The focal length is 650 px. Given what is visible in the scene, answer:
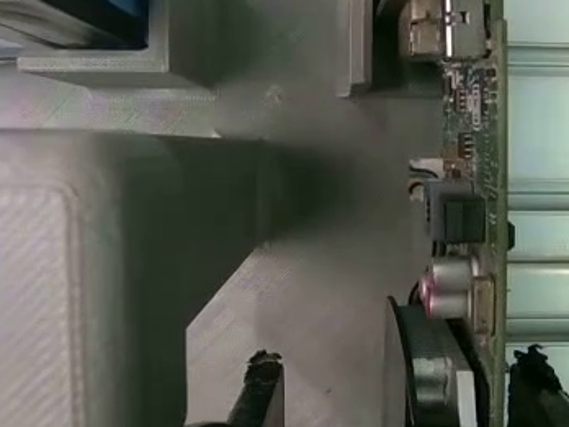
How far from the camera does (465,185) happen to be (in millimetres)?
115

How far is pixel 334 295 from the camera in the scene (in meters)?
0.187

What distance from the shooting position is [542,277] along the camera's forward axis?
185 mm

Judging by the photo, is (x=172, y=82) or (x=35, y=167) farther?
(x=172, y=82)

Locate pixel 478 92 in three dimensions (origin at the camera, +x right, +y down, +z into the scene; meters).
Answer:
(0.033, -0.021, 0.106)

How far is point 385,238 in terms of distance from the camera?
18.4 centimetres

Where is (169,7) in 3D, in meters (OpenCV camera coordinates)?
(-0.025, -0.045, 0.143)

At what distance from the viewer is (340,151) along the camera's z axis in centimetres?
18.2

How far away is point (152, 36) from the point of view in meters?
0.143

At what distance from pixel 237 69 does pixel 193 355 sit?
0.273ft

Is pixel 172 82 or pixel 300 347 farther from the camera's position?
pixel 300 347

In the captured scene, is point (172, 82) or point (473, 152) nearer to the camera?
point (473, 152)

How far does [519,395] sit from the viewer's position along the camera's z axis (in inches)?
5.22

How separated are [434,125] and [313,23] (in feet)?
0.146

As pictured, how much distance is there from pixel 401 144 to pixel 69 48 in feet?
0.291

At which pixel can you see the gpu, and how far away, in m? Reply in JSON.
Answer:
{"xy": [468, 188], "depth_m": 0.114}

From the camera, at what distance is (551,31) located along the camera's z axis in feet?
0.577

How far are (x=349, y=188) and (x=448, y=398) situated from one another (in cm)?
8.4
